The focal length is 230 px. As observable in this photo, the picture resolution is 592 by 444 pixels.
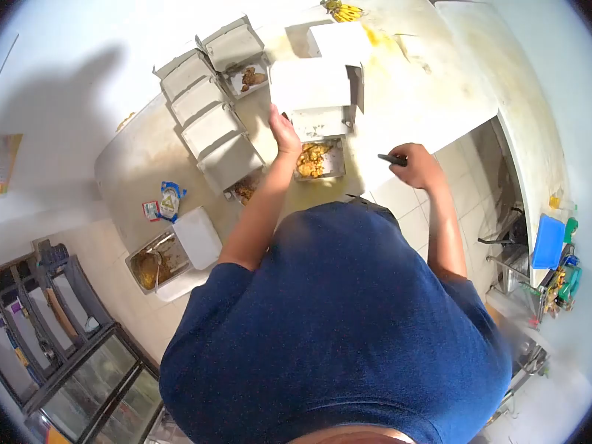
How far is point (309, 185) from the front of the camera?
0.732 metres

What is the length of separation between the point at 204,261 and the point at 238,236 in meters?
0.328

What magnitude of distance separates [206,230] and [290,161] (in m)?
0.370

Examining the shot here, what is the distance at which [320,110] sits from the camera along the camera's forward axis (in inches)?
21.52

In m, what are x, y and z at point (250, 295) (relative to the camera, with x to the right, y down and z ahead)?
(-0.065, 0.105, 0.309)

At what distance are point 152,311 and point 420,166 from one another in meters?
2.085

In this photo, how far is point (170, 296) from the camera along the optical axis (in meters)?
0.783

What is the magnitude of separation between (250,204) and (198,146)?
0.389 meters

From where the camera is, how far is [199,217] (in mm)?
668

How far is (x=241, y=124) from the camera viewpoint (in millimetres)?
658

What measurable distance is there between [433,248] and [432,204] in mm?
84

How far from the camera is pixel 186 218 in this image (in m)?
0.658

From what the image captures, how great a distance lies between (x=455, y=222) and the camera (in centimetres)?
36.1

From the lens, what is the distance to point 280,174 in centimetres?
44.6

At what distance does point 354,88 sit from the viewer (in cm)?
39.6

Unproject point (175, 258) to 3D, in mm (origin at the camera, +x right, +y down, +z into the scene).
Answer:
(-460, 140, 774)

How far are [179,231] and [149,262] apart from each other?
0.871 feet

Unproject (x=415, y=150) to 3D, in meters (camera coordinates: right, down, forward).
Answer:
(0.227, -0.135, 0.372)
